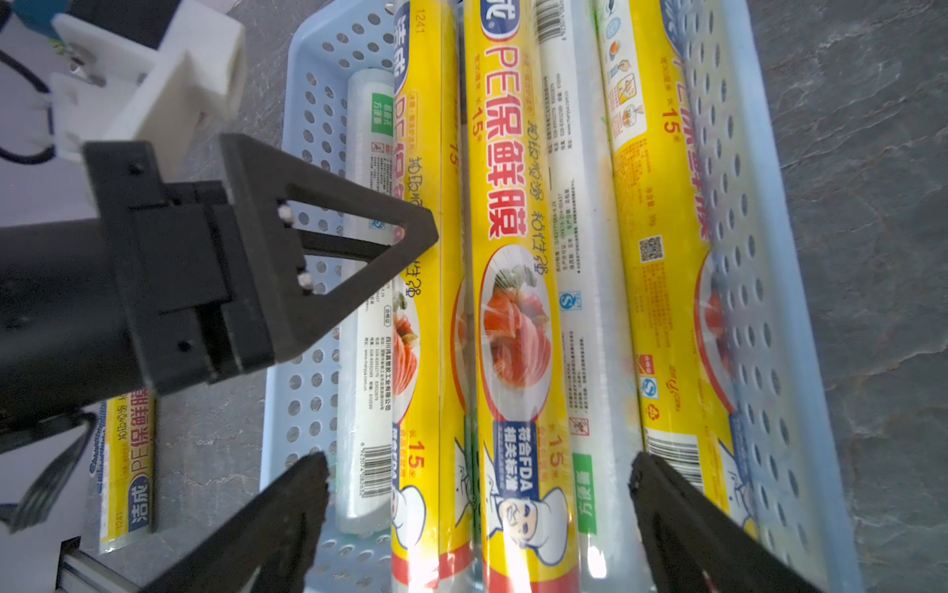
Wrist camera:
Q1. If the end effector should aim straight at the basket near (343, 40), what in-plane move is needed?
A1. Left 0.098 m, up 0.131 m

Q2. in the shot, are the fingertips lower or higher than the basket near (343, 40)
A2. Lower

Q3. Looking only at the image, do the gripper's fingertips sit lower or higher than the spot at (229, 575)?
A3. Higher

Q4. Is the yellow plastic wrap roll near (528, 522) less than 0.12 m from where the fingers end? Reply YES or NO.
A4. YES

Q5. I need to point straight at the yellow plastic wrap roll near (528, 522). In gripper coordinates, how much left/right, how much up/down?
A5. Right 0.020 m, down 0.043 m

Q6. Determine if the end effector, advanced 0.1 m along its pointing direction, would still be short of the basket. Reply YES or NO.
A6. YES

